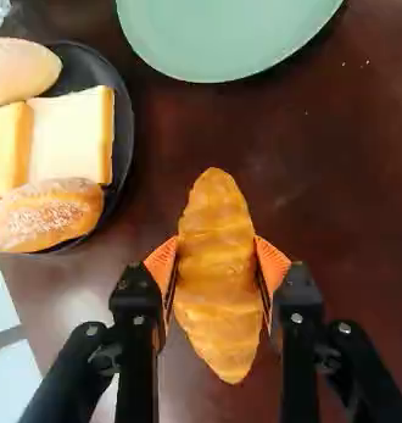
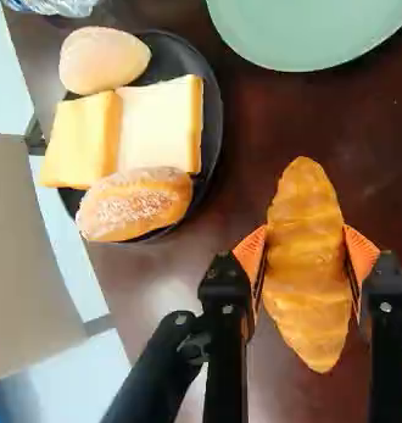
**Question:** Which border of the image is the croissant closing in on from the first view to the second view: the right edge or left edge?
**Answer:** Right edge.

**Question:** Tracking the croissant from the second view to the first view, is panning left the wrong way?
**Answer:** No.

